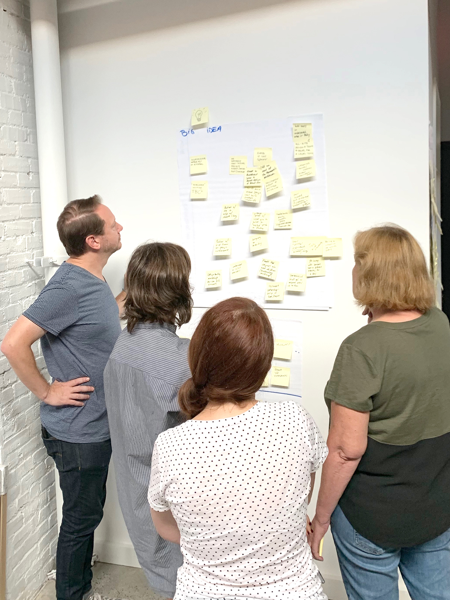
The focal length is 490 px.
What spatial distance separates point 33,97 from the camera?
7.45 feet

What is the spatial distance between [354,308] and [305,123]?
0.78m

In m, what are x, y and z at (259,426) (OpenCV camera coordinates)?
(0.07, 0.27, 1.03)

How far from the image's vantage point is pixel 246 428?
103 cm

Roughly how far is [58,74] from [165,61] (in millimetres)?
491

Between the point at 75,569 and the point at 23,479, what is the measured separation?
0.45 m

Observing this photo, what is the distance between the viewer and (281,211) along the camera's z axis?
6.79 ft

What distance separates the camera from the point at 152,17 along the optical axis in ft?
7.14

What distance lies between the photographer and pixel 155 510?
1.17 meters

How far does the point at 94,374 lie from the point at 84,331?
181 mm

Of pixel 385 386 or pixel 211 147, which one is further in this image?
pixel 211 147

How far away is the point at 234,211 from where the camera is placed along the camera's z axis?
7.03 feet

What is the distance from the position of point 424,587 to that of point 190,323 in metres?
1.35

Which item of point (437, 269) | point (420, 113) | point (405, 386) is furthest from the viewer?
point (437, 269)

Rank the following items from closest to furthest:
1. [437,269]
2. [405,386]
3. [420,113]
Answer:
[405,386]
[420,113]
[437,269]

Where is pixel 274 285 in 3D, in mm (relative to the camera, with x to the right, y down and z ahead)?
(214, -62, 2119)

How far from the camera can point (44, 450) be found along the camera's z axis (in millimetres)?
2322

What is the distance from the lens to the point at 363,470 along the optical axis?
1317 mm

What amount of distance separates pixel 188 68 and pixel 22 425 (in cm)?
172

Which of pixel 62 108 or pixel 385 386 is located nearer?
pixel 385 386

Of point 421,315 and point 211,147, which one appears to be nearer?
point 421,315

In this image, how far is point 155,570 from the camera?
1.54 meters

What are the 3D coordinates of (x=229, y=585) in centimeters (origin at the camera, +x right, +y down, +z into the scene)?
(1, 62, 107)
